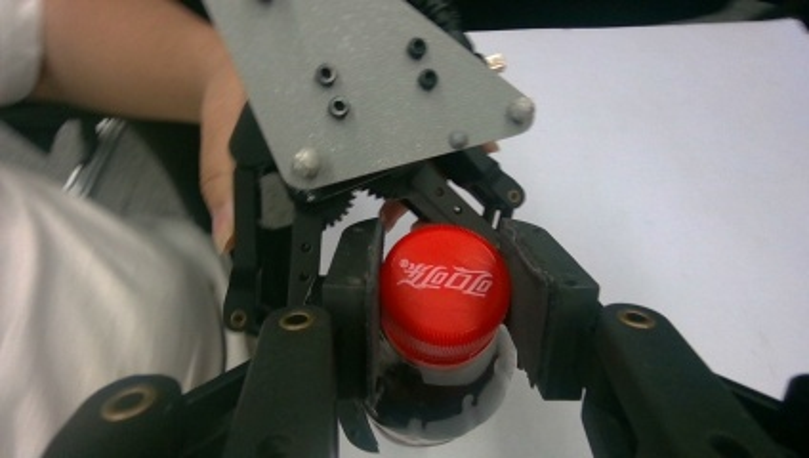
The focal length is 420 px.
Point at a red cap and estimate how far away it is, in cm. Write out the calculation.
Location: (445, 289)
Edges: (445, 226), (445, 363)
Size in pixels = 363 - 226 = 137 px
True size ≈ 3.0 cm
Distance = focal length × true size / size in pixels = 420 × 3.0 / 137 = 9.2 cm
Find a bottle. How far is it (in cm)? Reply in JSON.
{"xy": [447, 359], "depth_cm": 9.0}
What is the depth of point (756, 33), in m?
0.429
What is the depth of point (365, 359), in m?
0.078
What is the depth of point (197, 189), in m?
0.473
